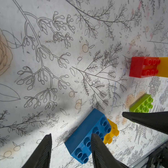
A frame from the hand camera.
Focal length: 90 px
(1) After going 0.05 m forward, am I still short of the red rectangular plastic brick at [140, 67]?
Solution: Yes
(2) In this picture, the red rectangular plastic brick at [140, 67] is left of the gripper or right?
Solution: Right
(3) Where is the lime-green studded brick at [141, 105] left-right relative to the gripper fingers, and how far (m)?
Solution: 0.147 m right
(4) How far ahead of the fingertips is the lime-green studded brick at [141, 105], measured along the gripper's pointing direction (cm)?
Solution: 9.3 cm
